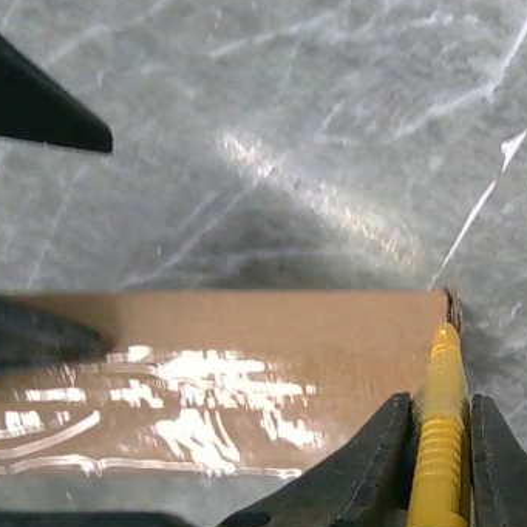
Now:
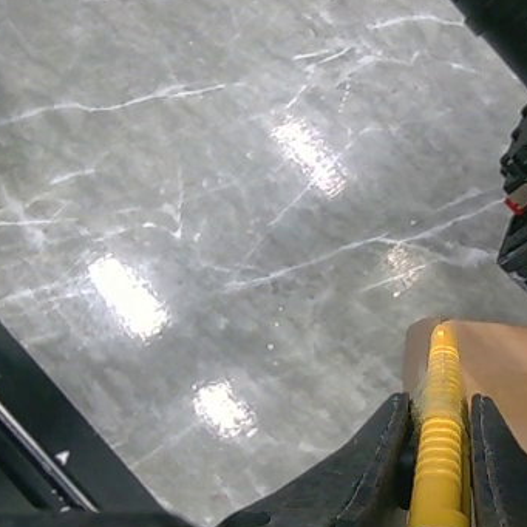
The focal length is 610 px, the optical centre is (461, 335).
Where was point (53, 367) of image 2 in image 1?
out of view
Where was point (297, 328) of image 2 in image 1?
hidden
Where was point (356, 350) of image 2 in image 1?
hidden
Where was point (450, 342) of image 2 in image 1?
moved
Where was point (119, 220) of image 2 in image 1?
out of view
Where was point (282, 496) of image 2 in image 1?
on the gripper
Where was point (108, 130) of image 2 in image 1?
out of view
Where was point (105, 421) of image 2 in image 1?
out of view
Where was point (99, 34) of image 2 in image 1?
out of view
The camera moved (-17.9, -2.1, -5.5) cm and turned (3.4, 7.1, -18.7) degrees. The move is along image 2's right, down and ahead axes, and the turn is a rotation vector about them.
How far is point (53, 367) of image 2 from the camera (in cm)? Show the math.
Match in image 1: out of view, so can't triangulate
Depth ≈ 38.1 cm
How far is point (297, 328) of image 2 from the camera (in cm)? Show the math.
Match in image 1: hidden, so can't triangulate
Depth ≈ 40.3 cm
